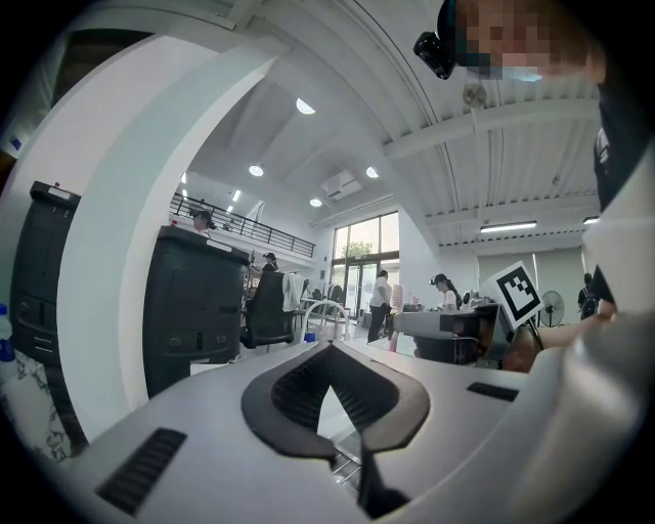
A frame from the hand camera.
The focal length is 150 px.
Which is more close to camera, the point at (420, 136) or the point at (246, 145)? The point at (420, 136)
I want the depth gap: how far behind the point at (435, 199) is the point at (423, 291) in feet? 6.3 ft
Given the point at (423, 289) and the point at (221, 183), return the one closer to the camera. The point at (423, 289)
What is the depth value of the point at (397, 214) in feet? 18.0 ft
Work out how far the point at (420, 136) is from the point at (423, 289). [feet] 13.7 ft
